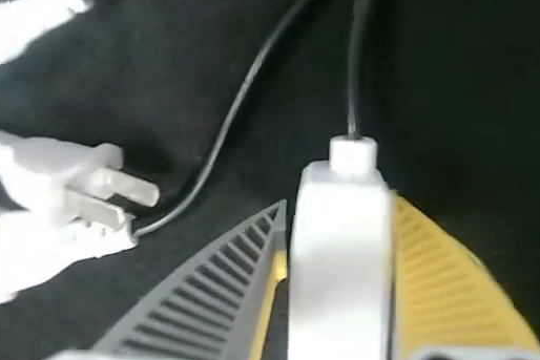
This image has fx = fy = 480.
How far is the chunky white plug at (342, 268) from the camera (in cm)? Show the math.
Actual span ≈ 2.2 cm
Edge pixels: (290, 267), (389, 270)
Span in pixels = √((389 - 290)² + (270 - 267)²) = 99 px
Depth = focal length · actual span / span in pixels = 480 · 2.2 / 99 = 10.7 cm
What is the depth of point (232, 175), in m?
0.127
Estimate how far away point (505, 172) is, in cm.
11.9
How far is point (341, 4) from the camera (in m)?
0.112
